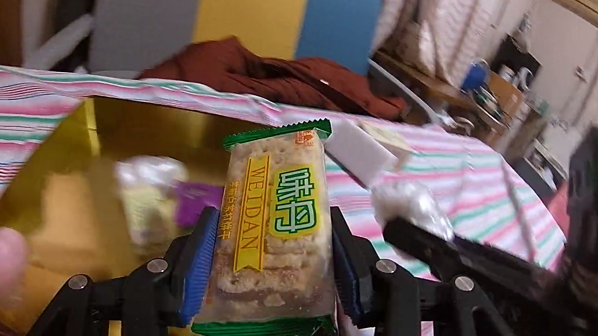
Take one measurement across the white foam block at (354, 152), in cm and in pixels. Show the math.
Actual size ~ 5.7 cm
Endpoints: (344, 166), (369, 135)
Size in pixels = sqrt((369 - 344)**2 + (166 - 135)**2) = 40 px
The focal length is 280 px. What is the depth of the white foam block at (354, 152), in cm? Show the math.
Distance = focal length * actual size / size in pixels = 280 * 5.7 / 40 = 39.9 cm
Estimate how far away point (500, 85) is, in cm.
170.2
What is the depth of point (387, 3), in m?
1.128
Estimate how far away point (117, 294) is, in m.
0.065
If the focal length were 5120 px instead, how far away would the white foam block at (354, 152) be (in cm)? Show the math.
Distance = focal length * actual size / size in pixels = 5120 * 5.7 / 40 = 729.6 cm
